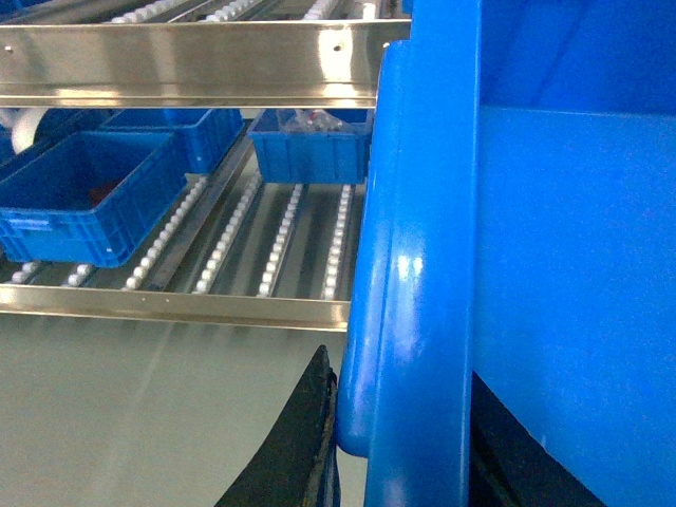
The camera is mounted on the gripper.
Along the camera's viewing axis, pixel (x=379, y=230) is 0.08 m out.
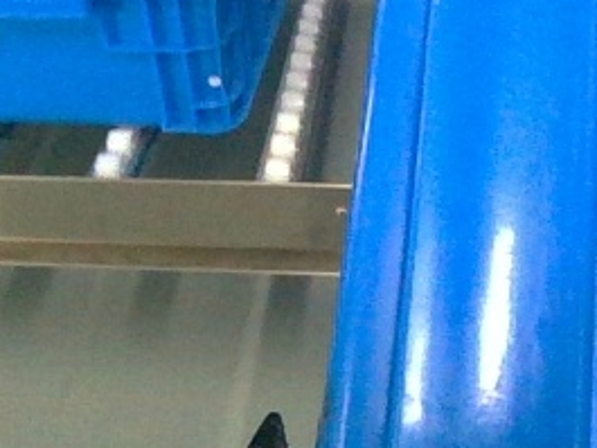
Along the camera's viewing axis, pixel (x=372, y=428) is 0.08 m out.
